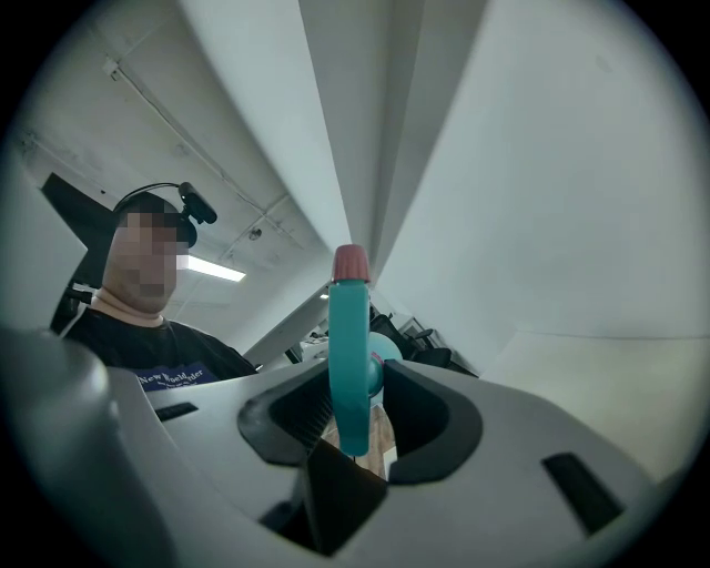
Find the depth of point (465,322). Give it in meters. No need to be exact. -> about 0.77 meters
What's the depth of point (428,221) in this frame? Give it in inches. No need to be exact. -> about 20 inches
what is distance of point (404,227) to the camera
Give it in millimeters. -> about 687 millimeters
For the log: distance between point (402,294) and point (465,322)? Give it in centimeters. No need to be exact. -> about 80 centimeters
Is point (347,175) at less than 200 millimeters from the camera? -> no
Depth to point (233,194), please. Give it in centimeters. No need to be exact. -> about 178 centimeters
